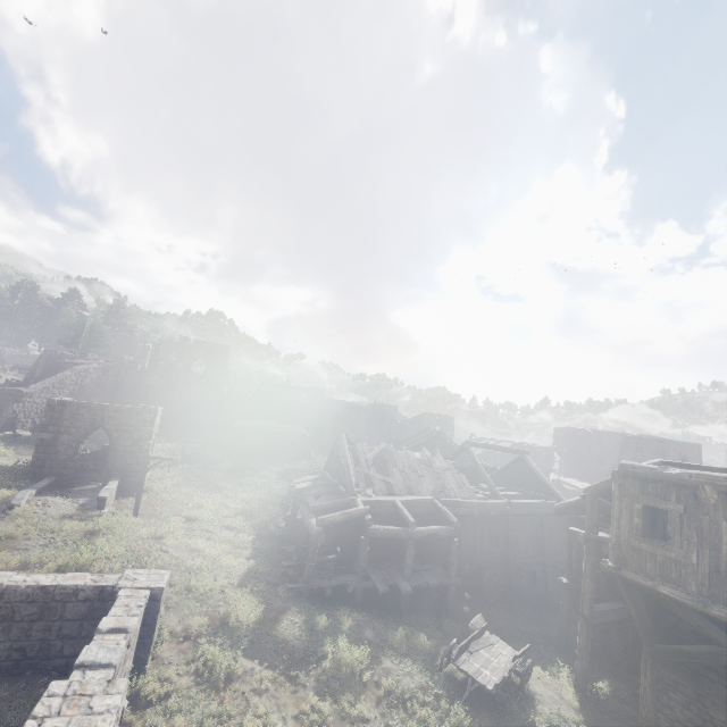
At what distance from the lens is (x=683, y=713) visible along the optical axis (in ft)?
34.2

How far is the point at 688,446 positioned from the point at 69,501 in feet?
170

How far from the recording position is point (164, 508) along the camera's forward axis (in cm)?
2262

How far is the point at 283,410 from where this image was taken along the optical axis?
4916cm

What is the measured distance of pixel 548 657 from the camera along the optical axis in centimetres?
1560

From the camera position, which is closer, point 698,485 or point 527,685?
point 698,485

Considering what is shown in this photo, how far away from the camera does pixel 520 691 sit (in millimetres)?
12328

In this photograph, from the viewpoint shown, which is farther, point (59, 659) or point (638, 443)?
point (638, 443)

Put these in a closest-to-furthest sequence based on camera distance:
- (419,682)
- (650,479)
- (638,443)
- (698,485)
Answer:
(698,485) < (650,479) < (419,682) < (638,443)

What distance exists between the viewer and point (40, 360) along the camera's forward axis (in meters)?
42.2

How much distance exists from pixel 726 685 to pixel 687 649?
3.80 ft

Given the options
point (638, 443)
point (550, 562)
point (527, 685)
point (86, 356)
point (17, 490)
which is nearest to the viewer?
point (527, 685)

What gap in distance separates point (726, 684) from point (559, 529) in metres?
12.5

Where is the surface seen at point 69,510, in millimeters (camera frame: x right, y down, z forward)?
(-14578, 7303, 18047)

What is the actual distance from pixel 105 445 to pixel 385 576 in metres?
24.1

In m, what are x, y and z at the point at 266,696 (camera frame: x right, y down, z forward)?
(-2.79, 9.58, 10.45)

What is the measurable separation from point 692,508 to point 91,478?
32.0 m

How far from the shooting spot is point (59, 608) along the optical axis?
10000 mm

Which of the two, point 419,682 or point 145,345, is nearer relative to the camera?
point 419,682

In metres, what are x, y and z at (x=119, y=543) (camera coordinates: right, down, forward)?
(-10.60, 7.84, 15.82)

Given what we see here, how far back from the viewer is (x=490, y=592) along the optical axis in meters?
20.1

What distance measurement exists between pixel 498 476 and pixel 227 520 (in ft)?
67.5

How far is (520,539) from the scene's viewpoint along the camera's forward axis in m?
21.2
